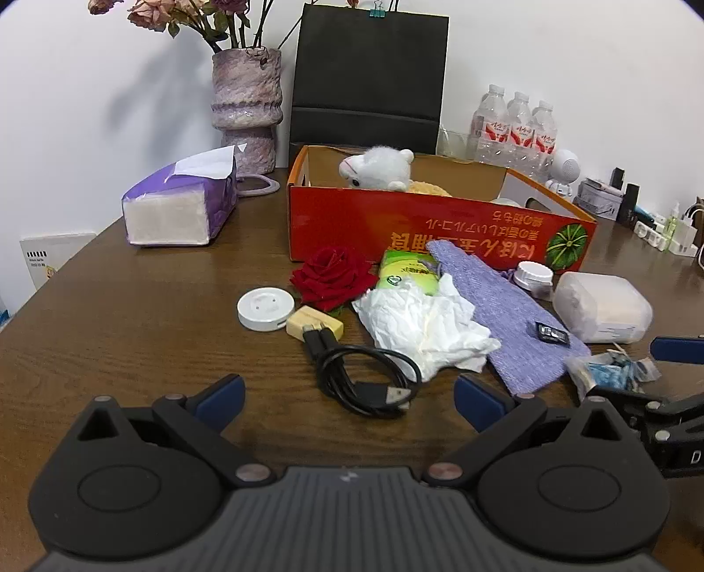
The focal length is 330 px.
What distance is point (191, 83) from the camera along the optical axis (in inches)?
21.03

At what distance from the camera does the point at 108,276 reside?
0.26m

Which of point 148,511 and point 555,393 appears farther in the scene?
point 555,393

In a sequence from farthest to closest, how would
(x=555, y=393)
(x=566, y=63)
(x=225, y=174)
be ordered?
(x=566, y=63) → (x=225, y=174) → (x=555, y=393)

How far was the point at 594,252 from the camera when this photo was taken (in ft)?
1.34

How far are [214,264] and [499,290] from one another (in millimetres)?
252

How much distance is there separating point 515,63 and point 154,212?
0.74 meters

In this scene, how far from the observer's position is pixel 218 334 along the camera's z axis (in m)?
0.21

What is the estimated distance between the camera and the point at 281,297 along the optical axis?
235mm

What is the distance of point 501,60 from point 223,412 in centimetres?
77.5

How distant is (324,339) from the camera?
188 millimetres

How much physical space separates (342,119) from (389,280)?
1.293 feet

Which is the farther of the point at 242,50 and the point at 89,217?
the point at 89,217

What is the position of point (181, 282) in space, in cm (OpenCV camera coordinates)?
(-14.6, -1.2, 26.0)

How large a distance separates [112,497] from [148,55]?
829 mm

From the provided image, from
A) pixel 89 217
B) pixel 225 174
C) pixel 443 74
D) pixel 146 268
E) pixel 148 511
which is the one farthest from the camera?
pixel 89 217

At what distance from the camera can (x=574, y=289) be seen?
23.1 centimetres

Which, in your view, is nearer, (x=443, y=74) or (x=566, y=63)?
(x=443, y=74)

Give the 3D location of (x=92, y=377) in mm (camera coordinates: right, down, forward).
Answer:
(-169, 53, 163)

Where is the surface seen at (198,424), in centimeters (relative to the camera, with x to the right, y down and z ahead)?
(-4.0, 3.4, 7.6)

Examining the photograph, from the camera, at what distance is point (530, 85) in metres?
0.54

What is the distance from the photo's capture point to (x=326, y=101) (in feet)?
1.60

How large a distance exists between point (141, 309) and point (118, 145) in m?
0.65
